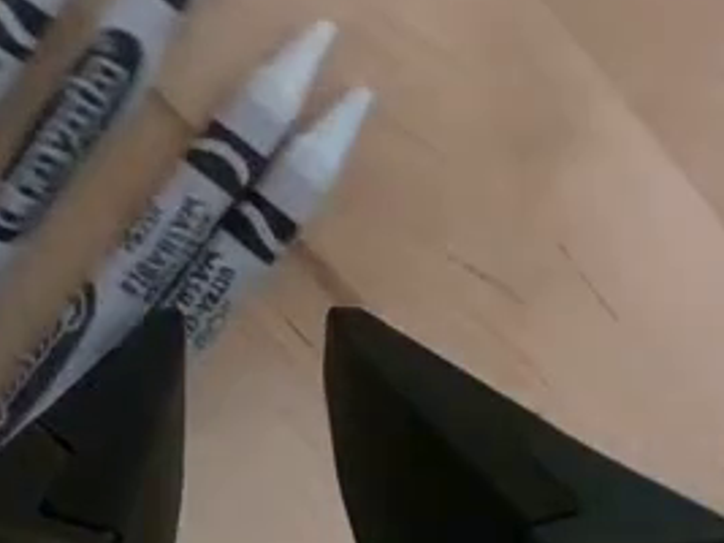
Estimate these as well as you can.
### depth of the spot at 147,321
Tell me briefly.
10.0 centimeters from the camera.

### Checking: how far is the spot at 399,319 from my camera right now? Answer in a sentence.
I'd say 12.9 centimeters.

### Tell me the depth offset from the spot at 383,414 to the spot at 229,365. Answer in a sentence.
My estimate is 3.4 centimeters.

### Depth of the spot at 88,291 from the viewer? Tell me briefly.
Roughly 11.0 centimeters.

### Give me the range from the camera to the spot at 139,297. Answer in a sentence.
Its depth is about 10.9 centimeters.

